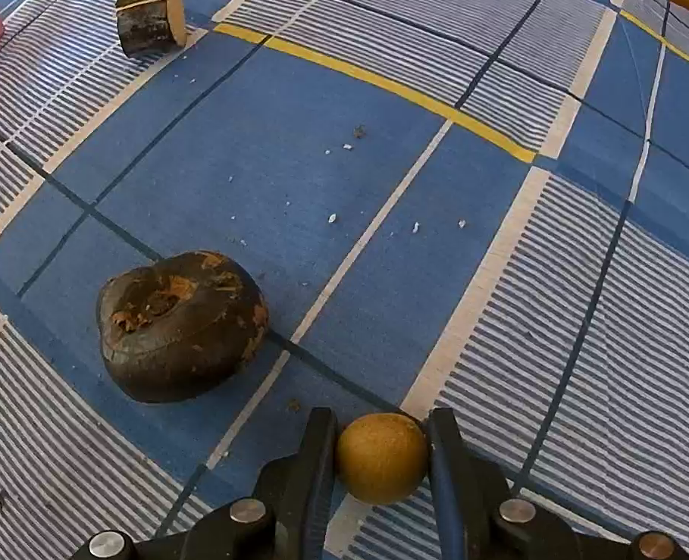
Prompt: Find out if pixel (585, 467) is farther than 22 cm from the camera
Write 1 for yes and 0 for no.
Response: 0

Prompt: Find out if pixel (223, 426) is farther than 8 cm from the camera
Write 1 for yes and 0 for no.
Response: 1

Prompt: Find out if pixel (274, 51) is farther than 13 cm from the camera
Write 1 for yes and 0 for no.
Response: 1

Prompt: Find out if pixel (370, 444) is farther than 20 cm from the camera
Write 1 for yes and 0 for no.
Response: 0

